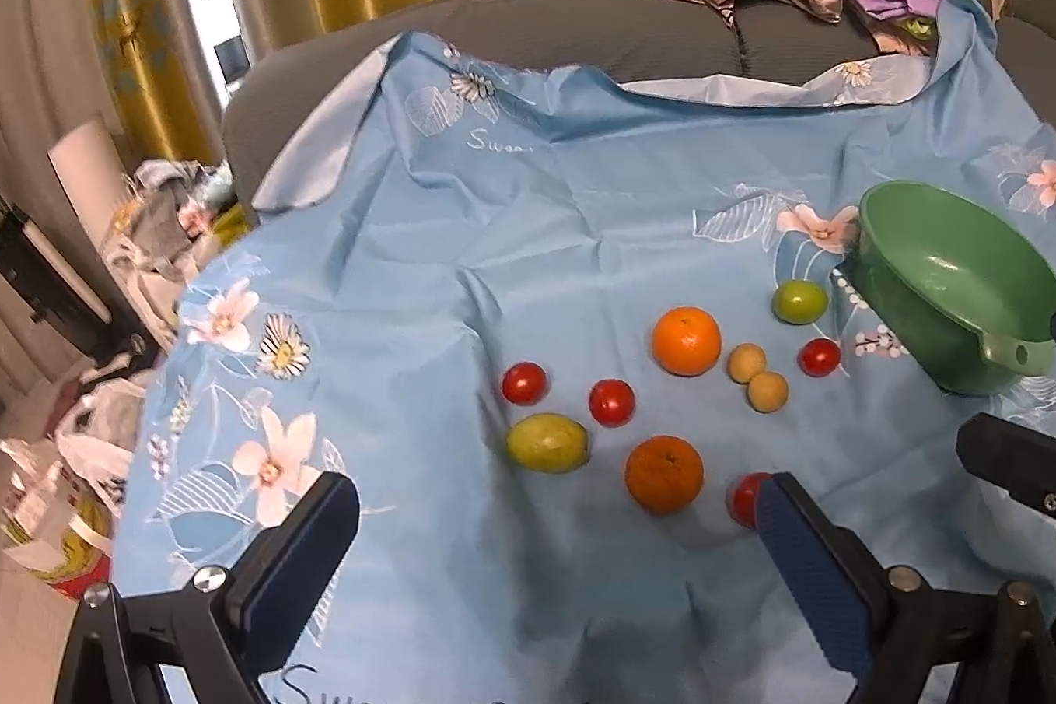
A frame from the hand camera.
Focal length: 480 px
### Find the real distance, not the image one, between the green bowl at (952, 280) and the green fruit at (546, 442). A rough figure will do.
~40 cm.

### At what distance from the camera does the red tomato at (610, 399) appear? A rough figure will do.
~28 cm.

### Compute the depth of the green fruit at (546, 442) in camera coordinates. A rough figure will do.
~25 cm.

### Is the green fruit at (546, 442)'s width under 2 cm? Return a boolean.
False

